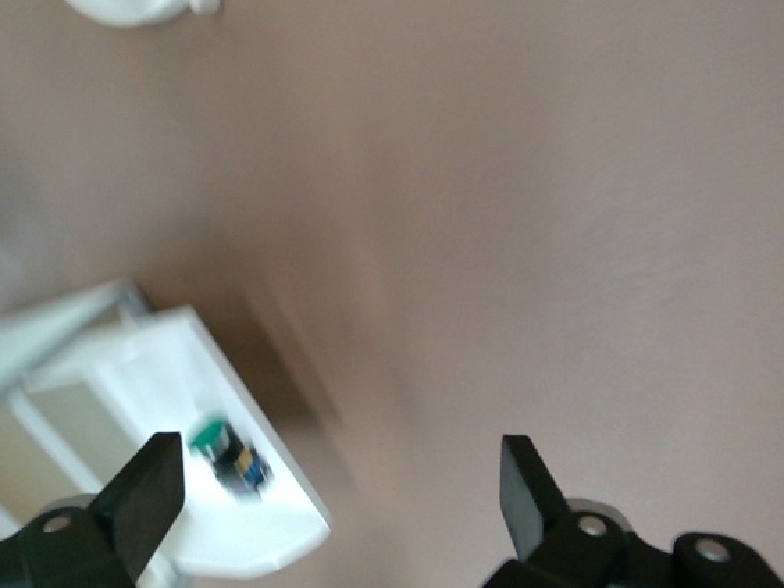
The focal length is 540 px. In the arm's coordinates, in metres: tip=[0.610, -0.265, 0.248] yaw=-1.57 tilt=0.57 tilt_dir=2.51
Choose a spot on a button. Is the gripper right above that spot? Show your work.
Button: at (228, 452)
Going straight down, the gripper lands at: (488, 173)
Gap right in the picture ≈ -0.199 m
Gap up in the picture ≈ -0.263 m
Picture right, in the arm's axes = (cos(yaw), sin(yaw)) = (cos(-1.57), sin(-1.57)) = (0.001, -1.000)
Picture up, in the arm's axes = (-sin(yaw), cos(yaw)) = (1.000, 0.001)
Move = gap right × picture right + gap up × picture up = -0.199 × (0.001, -1.000) + (-0.263) × (1.000, 0.001) = (-0.263, 0.199) m
Goal = tip + move = (0.610, -0.265) + (-0.263, 0.199) = (0.347, -0.066) m
Distance to move = √((-0.263)² + 0.199²) = 0.330 m
Lined up (within 0.02 m)? 0.330 ≥ 0.02, so no
